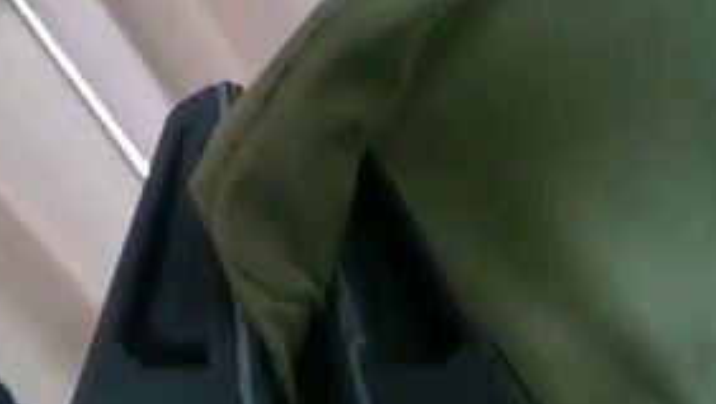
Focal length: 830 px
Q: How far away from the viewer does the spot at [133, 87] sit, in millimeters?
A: 613 millimeters
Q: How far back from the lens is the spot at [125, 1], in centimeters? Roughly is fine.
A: 62 centimeters
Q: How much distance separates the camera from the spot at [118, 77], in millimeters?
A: 605 millimeters
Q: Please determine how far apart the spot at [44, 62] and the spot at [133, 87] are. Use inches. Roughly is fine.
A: 3 inches
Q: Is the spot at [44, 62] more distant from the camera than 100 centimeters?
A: no
